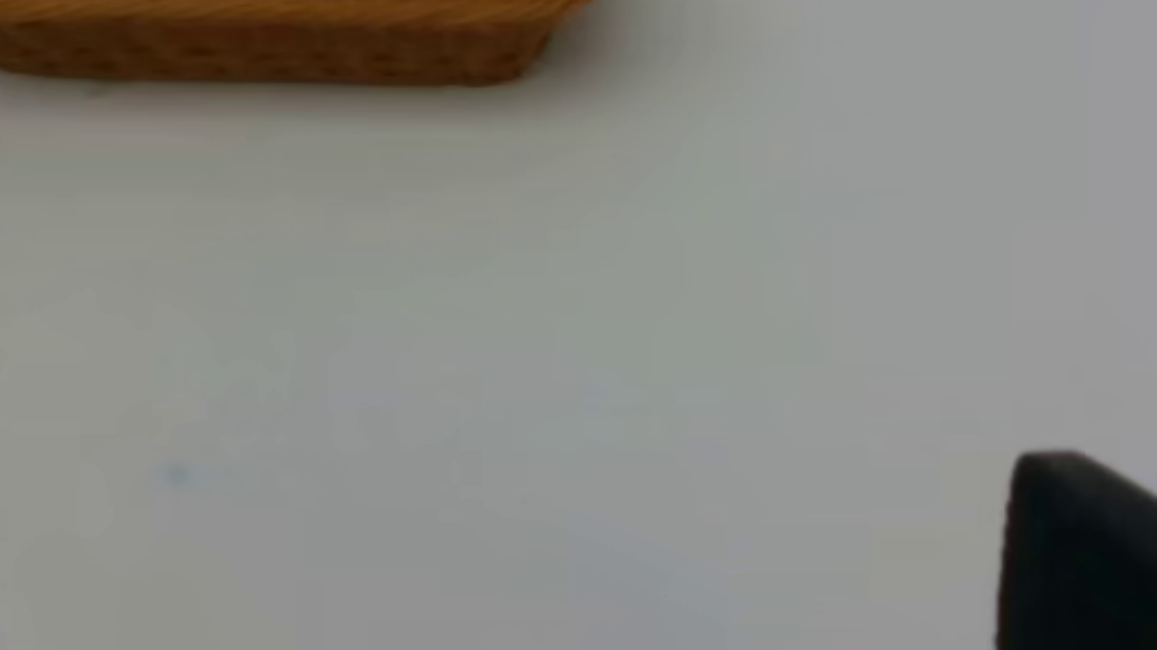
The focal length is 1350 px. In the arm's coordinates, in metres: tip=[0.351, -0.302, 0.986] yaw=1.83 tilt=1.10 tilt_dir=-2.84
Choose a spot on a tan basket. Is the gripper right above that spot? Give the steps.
Tan basket: at (241, 48)
Spot straight below the gripper: below the picture
Error right in the picture ≈ -0.096 m
Error up in the picture ≈ 0.328 m
Picture right, in the arm's axes = (cos(yaw), sin(yaw)) = (cos(1.83), sin(1.83)) = (-0.256, 0.967)
Picture up, in the arm's axes = (-sin(yaw), cos(yaw)) = (-0.967, -0.256)
Move = error right * picture right + error up * picture up = -0.096 * (-0.256, 0.967) + 0.328 * (-0.967, -0.256) = (-0.293, -0.177) m
Target = tip + move = (0.351, -0.302) + (-0.293, -0.177) = (0.058, -0.479) m
Length of the move = sqrt((-0.293)^2 + (-0.177)^2) = 0.342 m
Lined up (within 0.02 m)? 0.342 >= 0.02, so no
